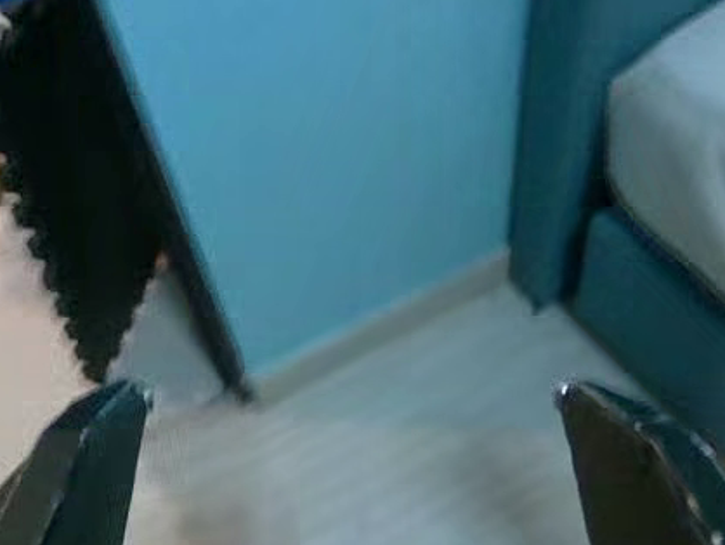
Say the depth of the spot at pixel (583, 301). No need to be exact. Answer: about 0.96 meters
Is the spot at pixel (49, 544) in front of the spot at pixel (639, 65), as seen from the camera? Answer: yes
Tell me the depth offset from the spot at pixel (122, 476) to the spot at pixel (403, 375). No need to be exact. Answer: about 0.89 meters
Depth to the spot at pixel (176, 500), please. No need to be exact. Answer: about 0.88 meters
How far back from the lens is the spot at pixel (666, 224)? No need to be exact. Answer: about 0.77 meters
